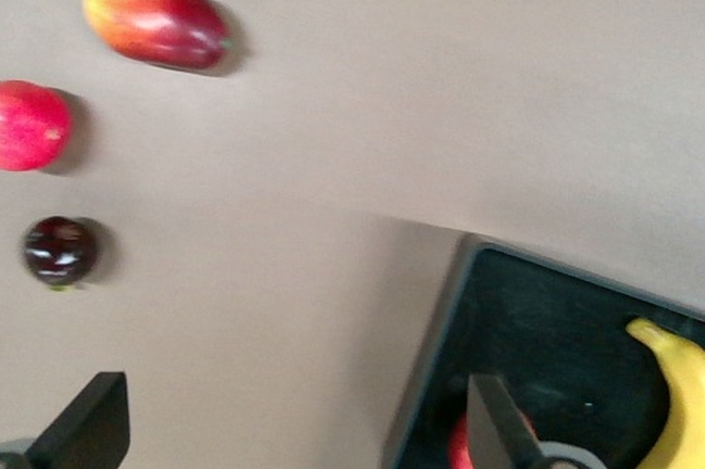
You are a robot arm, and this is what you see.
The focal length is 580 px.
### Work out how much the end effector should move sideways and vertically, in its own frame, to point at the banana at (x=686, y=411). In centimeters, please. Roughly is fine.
right: 29 cm, down: 14 cm

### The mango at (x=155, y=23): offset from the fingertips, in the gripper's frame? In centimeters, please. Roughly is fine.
left: 13 cm, up: 16 cm, forward: 29 cm

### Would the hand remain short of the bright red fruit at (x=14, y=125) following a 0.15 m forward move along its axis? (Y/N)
Y

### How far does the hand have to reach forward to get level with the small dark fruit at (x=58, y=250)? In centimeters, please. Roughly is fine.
31 cm

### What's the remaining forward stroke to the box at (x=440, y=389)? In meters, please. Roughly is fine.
0.33 m

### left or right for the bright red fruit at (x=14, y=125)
left

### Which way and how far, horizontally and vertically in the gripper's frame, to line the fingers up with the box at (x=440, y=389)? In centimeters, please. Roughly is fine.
right: 10 cm, down: 15 cm

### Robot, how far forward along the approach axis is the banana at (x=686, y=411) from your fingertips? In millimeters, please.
276 mm

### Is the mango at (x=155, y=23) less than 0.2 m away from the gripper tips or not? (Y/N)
N

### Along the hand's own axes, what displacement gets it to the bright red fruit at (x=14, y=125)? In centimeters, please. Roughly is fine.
left: 24 cm, up: 8 cm, forward: 30 cm

